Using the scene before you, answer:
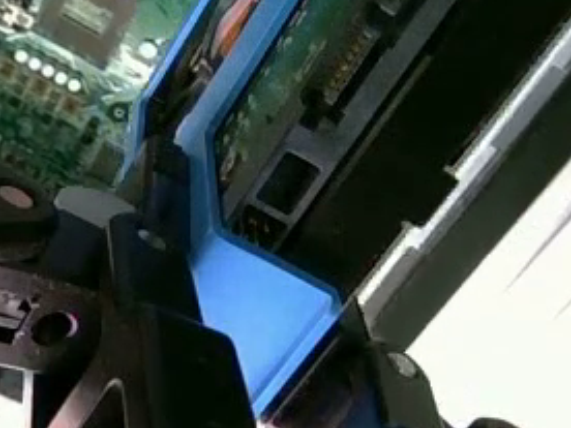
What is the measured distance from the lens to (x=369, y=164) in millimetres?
137

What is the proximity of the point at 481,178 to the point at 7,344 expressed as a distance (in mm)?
216

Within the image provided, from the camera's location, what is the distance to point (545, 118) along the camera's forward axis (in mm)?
284

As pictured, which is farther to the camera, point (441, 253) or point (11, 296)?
point (441, 253)

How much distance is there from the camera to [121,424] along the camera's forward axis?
0.087 meters

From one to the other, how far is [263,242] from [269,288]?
0.040ft

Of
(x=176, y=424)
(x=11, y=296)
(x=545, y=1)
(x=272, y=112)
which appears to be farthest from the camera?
(x=272, y=112)

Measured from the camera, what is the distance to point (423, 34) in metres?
0.128

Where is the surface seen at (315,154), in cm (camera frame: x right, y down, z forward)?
(0.5, -1.0, 13.7)

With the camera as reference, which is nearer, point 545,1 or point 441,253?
point 545,1

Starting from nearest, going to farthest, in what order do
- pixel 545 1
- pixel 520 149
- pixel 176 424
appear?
1. pixel 176 424
2. pixel 545 1
3. pixel 520 149

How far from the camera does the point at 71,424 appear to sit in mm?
99

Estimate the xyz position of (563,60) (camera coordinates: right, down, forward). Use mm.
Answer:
(88, -49, 281)

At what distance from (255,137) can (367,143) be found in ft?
0.075

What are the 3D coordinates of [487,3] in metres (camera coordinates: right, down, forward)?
(0.029, -0.030, 0.126)

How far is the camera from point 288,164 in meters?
0.138

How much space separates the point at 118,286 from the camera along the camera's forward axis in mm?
104

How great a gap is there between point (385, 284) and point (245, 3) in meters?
0.140

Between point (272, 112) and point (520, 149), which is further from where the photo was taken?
point (520, 149)

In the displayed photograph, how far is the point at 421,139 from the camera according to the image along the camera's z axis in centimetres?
13.5

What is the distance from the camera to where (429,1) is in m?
0.127

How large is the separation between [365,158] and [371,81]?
1.2 centimetres

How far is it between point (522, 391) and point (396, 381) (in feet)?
1.490
